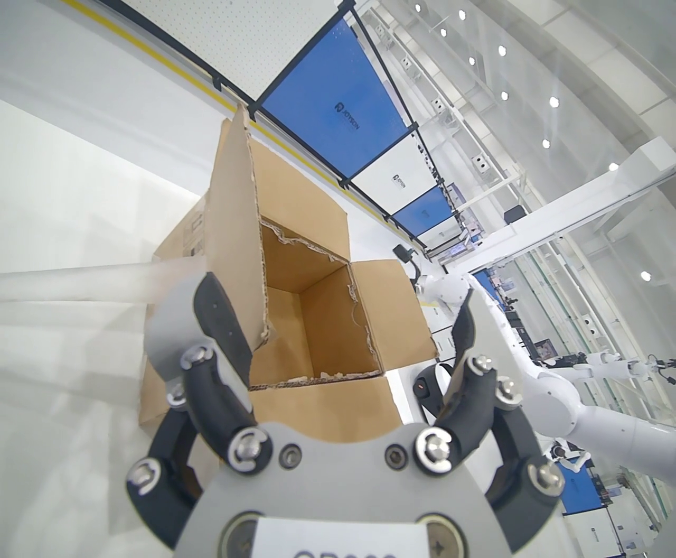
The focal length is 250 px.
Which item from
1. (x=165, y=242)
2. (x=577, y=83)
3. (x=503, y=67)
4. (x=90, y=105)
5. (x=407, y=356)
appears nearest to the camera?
(x=165, y=242)

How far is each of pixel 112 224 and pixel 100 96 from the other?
133.9cm

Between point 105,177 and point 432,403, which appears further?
point 432,403

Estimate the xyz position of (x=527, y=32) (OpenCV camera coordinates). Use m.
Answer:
(3.572, -4.738, 4.303)

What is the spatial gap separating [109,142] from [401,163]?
2.71 m

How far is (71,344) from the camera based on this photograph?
0.26m

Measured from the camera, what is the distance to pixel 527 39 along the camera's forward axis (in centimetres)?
441.4

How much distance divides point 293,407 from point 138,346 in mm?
222

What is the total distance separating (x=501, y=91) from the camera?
531.4 centimetres

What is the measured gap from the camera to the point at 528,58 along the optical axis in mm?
4540

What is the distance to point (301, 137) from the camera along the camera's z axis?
2317mm

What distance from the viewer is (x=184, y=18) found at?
1422mm

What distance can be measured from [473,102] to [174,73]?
21.496 ft

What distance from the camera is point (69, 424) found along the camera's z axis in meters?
0.23

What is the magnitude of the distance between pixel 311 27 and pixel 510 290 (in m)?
6.46

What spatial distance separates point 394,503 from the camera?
52mm

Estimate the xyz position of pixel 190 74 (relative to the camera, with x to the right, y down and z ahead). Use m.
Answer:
(-1.080, -1.468, 1.708)

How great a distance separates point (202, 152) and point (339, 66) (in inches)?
49.93

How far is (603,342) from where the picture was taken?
4.85 metres

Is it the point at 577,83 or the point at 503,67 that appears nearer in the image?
the point at 577,83

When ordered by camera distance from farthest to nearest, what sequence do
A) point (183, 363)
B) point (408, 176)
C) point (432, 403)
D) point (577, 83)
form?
point (577, 83) > point (408, 176) > point (432, 403) > point (183, 363)

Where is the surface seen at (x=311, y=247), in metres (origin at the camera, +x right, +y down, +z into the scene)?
(-0.052, -0.057, 0.449)

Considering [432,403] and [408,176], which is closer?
[432,403]
